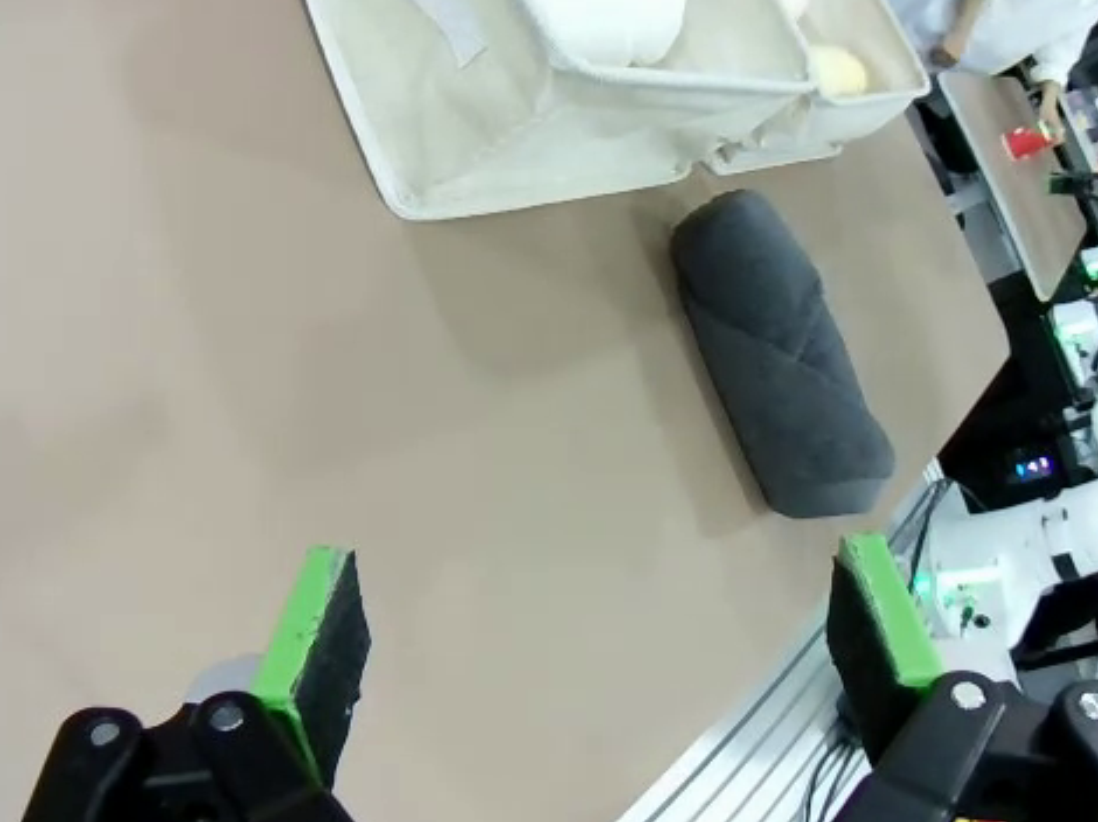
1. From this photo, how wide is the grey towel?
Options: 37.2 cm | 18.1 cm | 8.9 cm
8.9 cm
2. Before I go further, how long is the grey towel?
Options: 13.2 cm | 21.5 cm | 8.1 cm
21.5 cm
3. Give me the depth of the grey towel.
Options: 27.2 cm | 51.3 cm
51.3 cm
